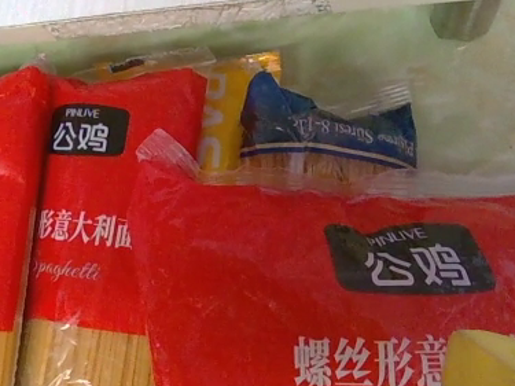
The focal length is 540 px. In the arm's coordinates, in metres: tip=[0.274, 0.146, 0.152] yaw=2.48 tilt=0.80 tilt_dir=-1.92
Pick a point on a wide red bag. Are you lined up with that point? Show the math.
Wide red bag: pixel (371, 346)
Where the gripper would land if lowered straight down: (270, 352)
Offset right in the image ≈ 0.027 m
Offset up in the image ≈ 0.002 m
Image right, in the arm's axes = (cos(yaw), sin(yaw)) = (cos(2.48), sin(2.48)) = (-0.789, 0.614)
Image up, in the arm's axes = (-sin(yaw), cos(yaw)) = (-0.614, -0.789)
Move = offset right × image right + offset up × image up = 0.027 × (-0.789, 0.614) + 0.002 × (-0.614, -0.789) = (-0.023, 0.015) m
Target = tip + move = (0.274, 0.146) + (-0.023, 0.015) = (0.251, 0.161) m
Distance to move = √((-0.023)² + 0.015²) = 0.027 m
Lined up (within 0.02 m)? 0.027 ≥ 0.02, so no
